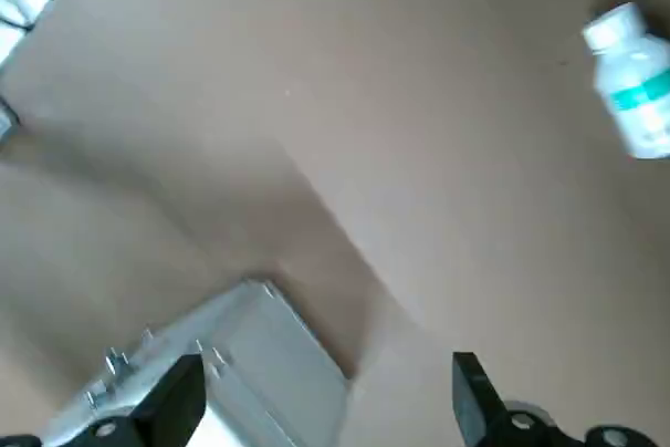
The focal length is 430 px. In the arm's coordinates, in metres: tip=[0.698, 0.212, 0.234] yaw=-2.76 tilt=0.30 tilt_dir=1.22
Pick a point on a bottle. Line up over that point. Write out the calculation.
Bottle: at (647, 96)
Where the gripper would land: (400, 182)
Gap right in the image ≈ 0.164 m
Gap up in the image ≈ 0.076 m
Image right, in the arm's axes = (cos(yaw), sin(yaw)) = (cos(-2.76), sin(-2.76)) = (-0.928, -0.372)
Image up, in the arm's axes = (-sin(yaw), cos(yaw)) = (0.372, -0.928)
Move = gap right × image right + gap up × image up = 0.164 × (-0.928, -0.372) + 0.076 × (0.372, -0.928) = (-0.124, -0.132) m
Goal = tip + move = (0.698, 0.212) + (-0.124, -0.132) = (0.574, 0.080) m
Length of the move = √((-0.124)² + (-0.132)²) = 0.181 m
Lined up to begin with (within 0.02 m)? 0.181 ≥ 0.02, so no
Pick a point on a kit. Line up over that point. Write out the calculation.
Kit: at (221, 383)
Where the gripper would land: (400, 182)
Gap right in the image ≈ -0.112 m
Gap up in the image ≈ -0.118 m
Image right, in the arm's axes = (cos(yaw), sin(yaw)) = (cos(-2.76), sin(-2.76)) = (-0.928, -0.372)
Image up, in the arm's axes = (-sin(yaw), cos(yaw)) = (0.372, -0.928)
Move = gap right × image right + gap up × image up = -0.112 × (-0.928, -0.372) + (-0.118) × (0.372, -0.928) = (0.060, 0.151) m
Goal = tip + move = (0.698, 0.212) + (0.060, 0.151) = (0.758, 0.363) m
Length of the move = √(0.060² + 0.151²) = 0.162 m
Lined up to begin with (within 0.02 m)? 0.162 ≥ 0.02, so no
